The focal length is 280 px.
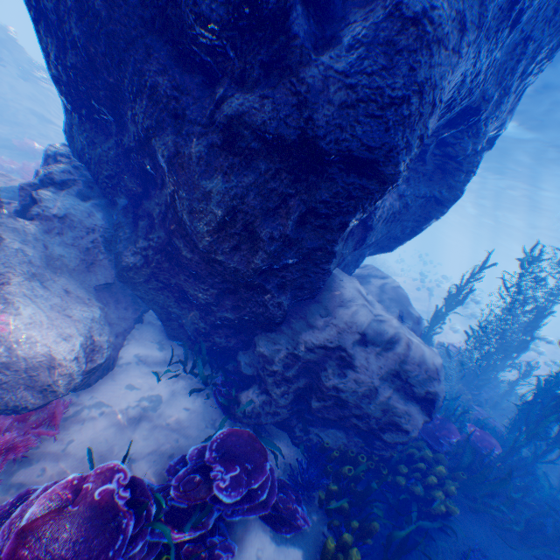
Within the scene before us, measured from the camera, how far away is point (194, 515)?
10.8ft

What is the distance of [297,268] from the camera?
4.68 m

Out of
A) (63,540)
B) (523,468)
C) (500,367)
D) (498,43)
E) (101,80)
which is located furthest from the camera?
(500,367)

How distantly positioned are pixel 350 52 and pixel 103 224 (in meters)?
4.92

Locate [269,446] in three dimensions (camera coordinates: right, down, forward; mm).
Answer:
(-205, 3130, 5258)

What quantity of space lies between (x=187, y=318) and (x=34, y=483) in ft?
10.5

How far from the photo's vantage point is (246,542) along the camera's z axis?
148 inches

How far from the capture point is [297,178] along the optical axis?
3871 mm

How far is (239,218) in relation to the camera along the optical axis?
4.08m

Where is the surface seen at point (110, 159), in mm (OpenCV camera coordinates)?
(-3132, -2226, 5180)

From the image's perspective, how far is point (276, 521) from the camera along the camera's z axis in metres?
4.05

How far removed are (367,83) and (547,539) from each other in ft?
31.8

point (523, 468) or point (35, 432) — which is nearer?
point (35, 432)

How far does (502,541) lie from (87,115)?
11779mm

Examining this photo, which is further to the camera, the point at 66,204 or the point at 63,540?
the point at 66,204

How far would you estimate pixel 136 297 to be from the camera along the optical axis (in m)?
6.22

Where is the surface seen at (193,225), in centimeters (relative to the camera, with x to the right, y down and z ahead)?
(-128, -81, 416)

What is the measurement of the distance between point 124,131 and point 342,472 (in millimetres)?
7018

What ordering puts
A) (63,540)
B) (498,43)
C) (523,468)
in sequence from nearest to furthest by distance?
(63,540) → (498,43) → (523,468)

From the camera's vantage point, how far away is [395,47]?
332cm

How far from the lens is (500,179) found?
2233cm

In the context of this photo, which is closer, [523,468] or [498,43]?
[498,43]

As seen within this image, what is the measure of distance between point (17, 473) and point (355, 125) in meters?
5.76
